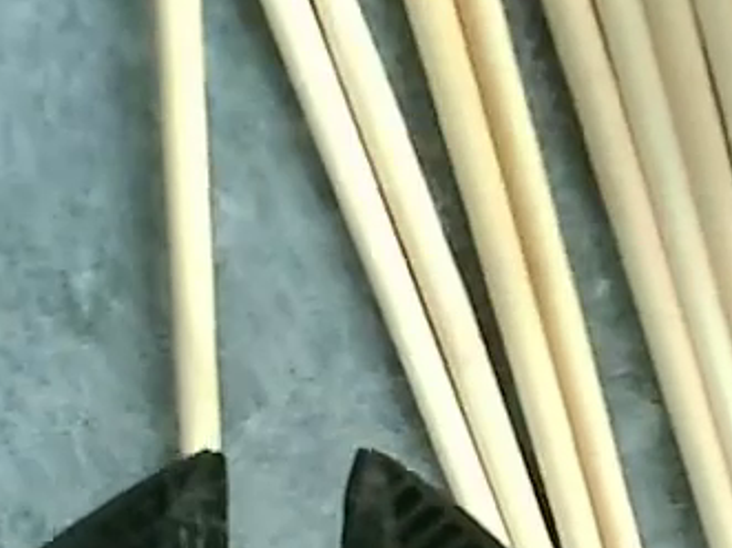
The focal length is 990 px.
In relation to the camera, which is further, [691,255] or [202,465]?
[691,255]

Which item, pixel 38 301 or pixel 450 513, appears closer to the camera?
pixel 450 513

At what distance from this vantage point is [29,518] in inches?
5.65

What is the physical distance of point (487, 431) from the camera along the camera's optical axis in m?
0.144

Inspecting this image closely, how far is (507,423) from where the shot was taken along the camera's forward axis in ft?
0.475

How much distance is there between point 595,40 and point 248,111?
0.045 m

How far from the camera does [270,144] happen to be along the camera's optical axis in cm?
13.3

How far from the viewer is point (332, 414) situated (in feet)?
0.476

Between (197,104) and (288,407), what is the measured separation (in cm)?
4.6

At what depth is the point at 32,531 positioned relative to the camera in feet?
0.473

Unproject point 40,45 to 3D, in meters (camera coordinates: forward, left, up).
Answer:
(0.125, 0.041, 0.029)

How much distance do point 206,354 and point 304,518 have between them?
0.031m

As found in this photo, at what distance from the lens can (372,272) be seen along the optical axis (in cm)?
13.7

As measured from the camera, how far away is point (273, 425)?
0.473ft

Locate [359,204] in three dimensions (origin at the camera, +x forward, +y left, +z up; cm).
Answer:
(13.3, 0.1, 0.9)

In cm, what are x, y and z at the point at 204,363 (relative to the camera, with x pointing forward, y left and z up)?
(13.7, 2.2, -1.2)

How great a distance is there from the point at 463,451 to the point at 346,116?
2.03 inches

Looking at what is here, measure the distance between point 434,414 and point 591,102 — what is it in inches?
1.88

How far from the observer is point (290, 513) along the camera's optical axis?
148 millimetres

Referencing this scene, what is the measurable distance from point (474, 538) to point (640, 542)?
5.7 centimetres
